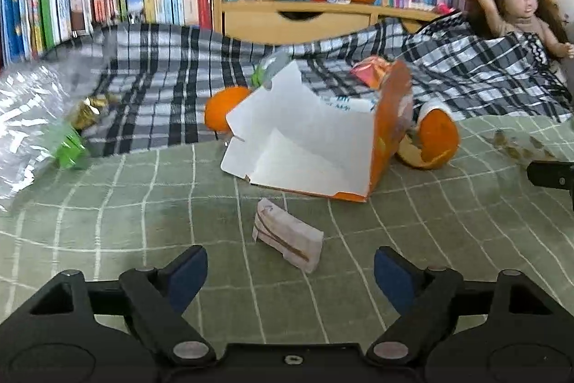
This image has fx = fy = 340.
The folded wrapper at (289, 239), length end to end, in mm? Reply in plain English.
At its longest, the folded wrapper at (289, 239) measures roughly 43 millimetres.
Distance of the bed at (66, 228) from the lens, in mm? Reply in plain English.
The camera sees the bed at (66, 228) at a depth of 180 millimetres.
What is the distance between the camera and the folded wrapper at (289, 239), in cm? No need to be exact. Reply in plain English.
Looking through the camera, the folded wrapper at (289, 239) is about 18 centimetres away.
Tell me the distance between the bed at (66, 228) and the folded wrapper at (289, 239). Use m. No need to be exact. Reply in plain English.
The Euclidean distance from the bed at (66, 228) to the folded wrapper at (289, 239) measures 0.14 metres.
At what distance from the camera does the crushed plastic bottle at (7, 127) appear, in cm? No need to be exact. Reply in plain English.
The camera sees the crushed plastic bottle at (7, 127) at a depth of 16 centimetres.
